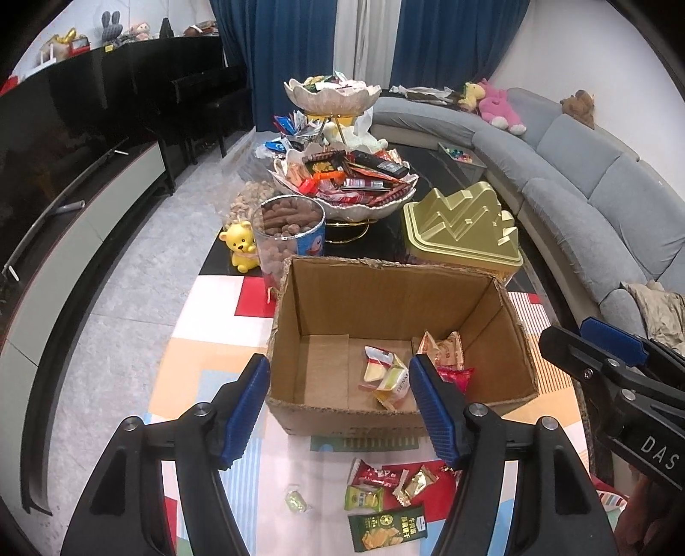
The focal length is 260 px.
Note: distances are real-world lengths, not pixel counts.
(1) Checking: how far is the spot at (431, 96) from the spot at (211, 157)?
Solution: 178.7 centimeters
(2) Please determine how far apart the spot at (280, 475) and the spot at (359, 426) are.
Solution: 13.9 centimeters
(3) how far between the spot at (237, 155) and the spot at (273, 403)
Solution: 44.1 centimeters
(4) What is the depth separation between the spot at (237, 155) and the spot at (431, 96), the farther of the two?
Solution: 107.1 centimeters
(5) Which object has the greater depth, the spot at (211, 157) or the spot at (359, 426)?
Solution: the spot at (211, 157)
